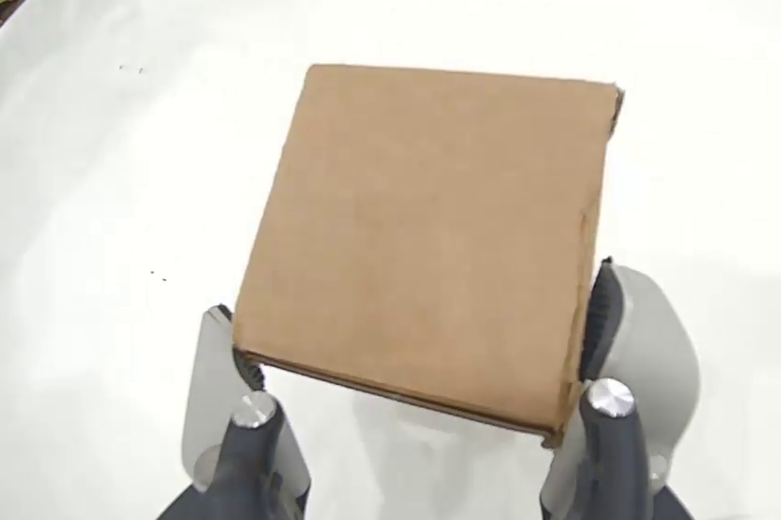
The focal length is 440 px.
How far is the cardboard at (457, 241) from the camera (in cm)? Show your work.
Physical size ≈ 7.9 cm
Opposite edges: (263, 213), (593, 262)
Size in the image = √((593 − 263)² + (262 − 213)²) = 334 px
Depth = focal length × physical size ÷ size in the image = 440 × 7.9 ÷ 334 = 10.4 cm
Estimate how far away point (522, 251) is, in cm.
9.4
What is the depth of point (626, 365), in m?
0.089
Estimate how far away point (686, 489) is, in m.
0.162
